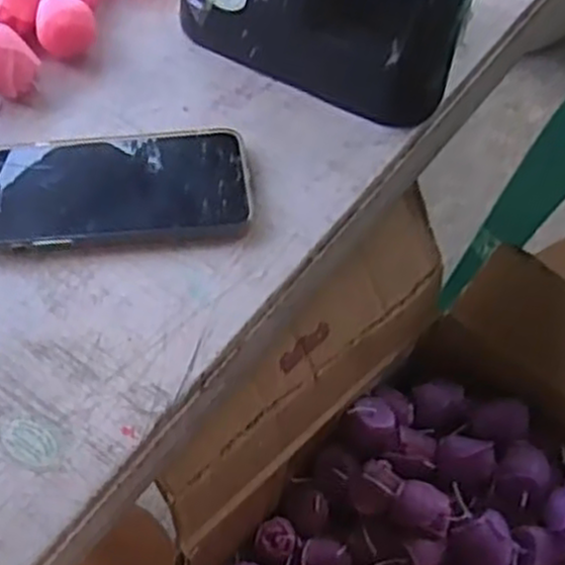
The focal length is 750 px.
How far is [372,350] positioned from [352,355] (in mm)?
23

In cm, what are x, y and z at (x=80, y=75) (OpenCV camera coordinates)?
(-14.0, -13.9, 52.8)

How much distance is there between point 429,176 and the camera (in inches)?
61.45

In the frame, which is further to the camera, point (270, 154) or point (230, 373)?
point (270, 154)

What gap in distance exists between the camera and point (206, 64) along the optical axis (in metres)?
0.538

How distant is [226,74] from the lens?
53.4 centimetres

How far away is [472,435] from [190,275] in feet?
0.998

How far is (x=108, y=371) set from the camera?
389mm

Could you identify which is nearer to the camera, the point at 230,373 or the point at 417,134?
the point at 230,373

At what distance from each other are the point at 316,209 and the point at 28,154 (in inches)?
7.07

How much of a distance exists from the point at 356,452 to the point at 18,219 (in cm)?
32.0

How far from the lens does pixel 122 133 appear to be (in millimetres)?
491

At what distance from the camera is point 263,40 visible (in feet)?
1.693

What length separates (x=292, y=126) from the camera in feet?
1.673

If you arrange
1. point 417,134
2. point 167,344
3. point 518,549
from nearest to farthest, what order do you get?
point 167,344 < point 417,134 < point 518,549

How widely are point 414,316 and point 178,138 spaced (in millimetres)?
234

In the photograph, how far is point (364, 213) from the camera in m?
0.491

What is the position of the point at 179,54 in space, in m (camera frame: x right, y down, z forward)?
(-0.074, -0.152, 0.543)

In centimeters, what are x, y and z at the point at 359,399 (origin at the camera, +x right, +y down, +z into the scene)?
(5.9, 9.5, 61.1)

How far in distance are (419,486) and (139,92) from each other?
350 mm

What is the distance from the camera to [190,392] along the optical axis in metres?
0.393

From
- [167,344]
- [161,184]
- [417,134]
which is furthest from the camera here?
[417,134]
